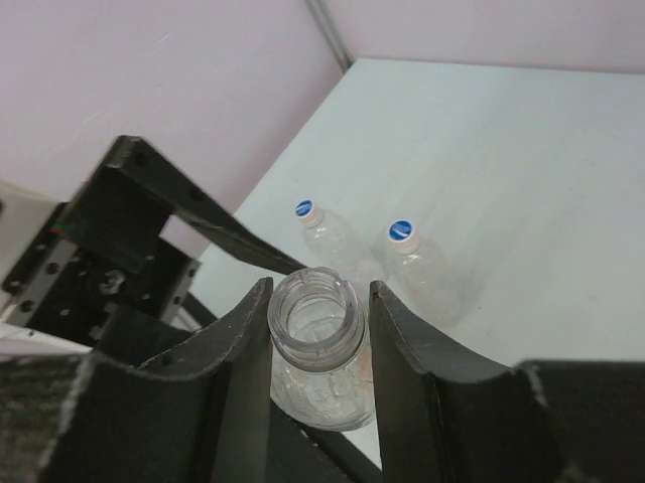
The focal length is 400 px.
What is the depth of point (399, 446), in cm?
8.2
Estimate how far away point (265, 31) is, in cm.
85.0
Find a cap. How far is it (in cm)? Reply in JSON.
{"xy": [404, 238], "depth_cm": 39.3}
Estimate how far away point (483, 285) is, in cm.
54.9
